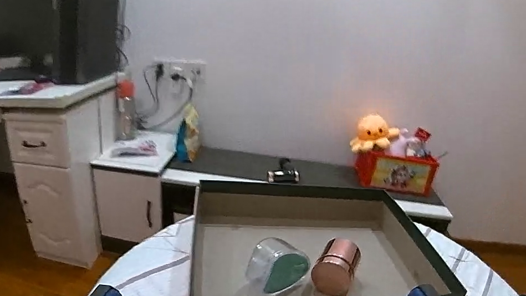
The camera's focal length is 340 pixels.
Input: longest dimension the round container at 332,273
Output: around 6.4 centimeters
